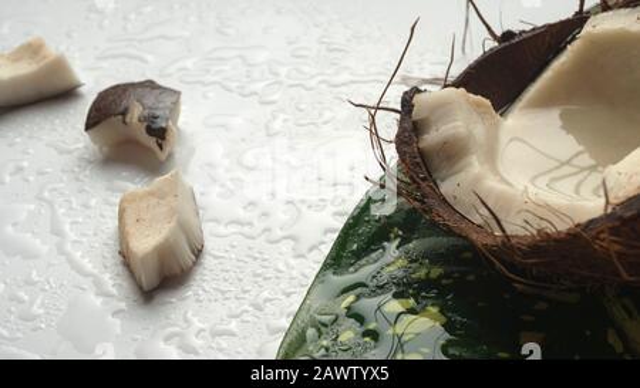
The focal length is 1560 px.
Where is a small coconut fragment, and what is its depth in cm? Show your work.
Location: (160, 230)
Opposite edges: (151, 289), (168, 174)
Apparent span = √((168 − 151)² + (289 − 174)²) = 116 px
Physical span ≈ 3.8 cm
Depth = focal length × physical span ÷ apparent span = 1560 × 3.8 ÷ 116 = 51.1 cm
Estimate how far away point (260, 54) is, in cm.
61.5
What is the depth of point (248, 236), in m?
0.522
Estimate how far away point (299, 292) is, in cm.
49.9
